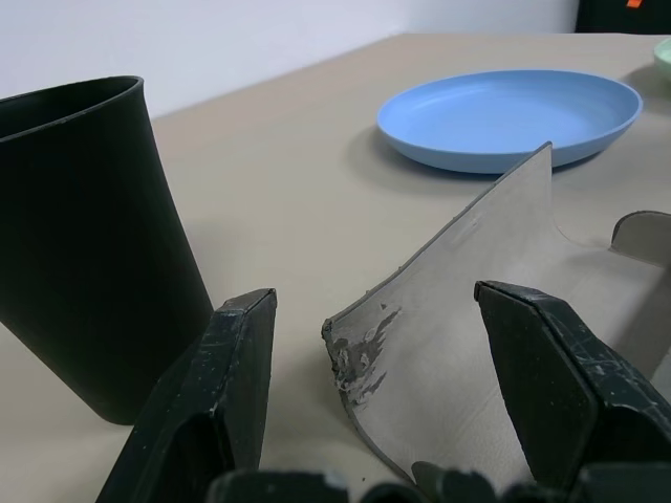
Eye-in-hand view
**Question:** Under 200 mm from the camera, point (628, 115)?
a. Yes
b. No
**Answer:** b.

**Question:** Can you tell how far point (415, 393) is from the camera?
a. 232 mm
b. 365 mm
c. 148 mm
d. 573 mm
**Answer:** c.

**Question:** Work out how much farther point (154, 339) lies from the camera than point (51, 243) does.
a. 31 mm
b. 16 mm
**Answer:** a.

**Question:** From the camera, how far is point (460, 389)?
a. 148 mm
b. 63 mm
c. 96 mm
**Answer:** a.

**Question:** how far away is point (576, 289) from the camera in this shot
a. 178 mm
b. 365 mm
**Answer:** a.

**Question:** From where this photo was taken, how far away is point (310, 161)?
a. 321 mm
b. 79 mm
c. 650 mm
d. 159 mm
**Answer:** a.

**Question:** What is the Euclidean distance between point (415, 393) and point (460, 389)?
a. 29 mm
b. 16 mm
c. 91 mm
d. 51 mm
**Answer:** b.

